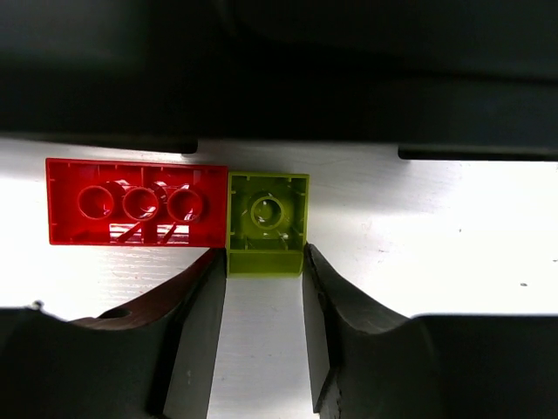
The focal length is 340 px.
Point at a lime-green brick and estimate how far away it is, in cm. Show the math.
Pixel: (268, 202)
Edges: (265, 275), (269, 173)
Size in the image = √((269 − 265)² + (275 − 173)²) = 102 px
Real size ≈ 4.1 cm
Distance = focal length × real size ÷ size in the image = 340 × 4.1 ÷ 102 = 13.7 cm
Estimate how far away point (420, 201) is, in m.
0.17
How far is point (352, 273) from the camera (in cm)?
16.8
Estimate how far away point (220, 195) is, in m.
0.14
